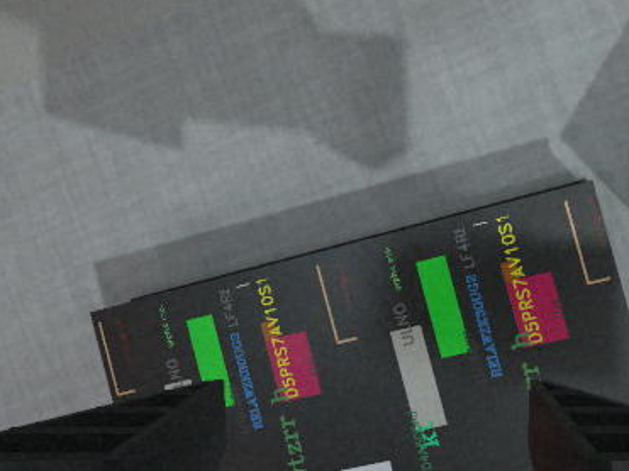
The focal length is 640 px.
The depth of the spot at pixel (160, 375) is 0.263 m.
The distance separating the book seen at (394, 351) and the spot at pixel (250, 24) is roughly 0.143 m.
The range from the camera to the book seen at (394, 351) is 0.230 m.
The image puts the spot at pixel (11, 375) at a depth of 0.318 m.
